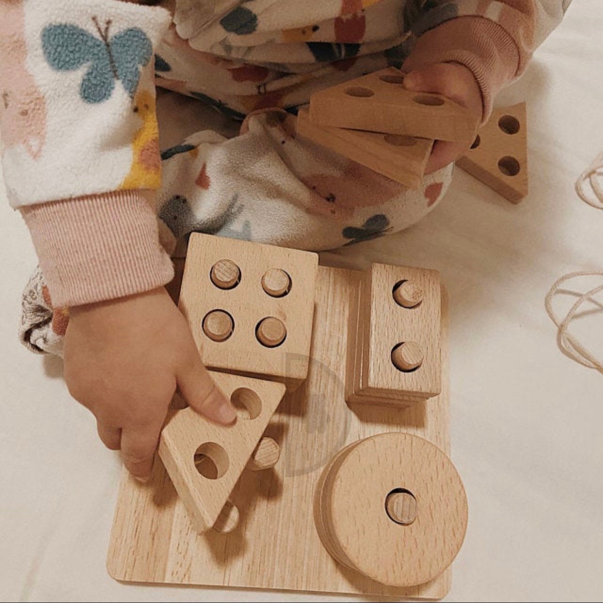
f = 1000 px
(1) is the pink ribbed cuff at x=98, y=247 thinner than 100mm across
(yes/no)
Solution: yes
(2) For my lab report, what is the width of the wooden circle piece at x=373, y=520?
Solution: 69mm
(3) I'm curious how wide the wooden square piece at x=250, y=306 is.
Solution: 71mm
